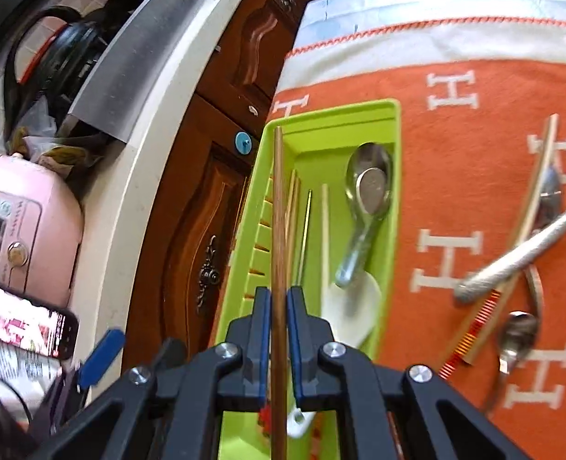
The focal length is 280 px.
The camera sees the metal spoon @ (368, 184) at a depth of 0.20 meters.
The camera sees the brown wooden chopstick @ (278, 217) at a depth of 0.15 meters.
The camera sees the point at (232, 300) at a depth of 0.21 meters.
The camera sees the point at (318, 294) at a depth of 0.21 meters.
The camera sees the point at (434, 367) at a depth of 0.15 meters.
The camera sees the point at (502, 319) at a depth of 0.13 meters.
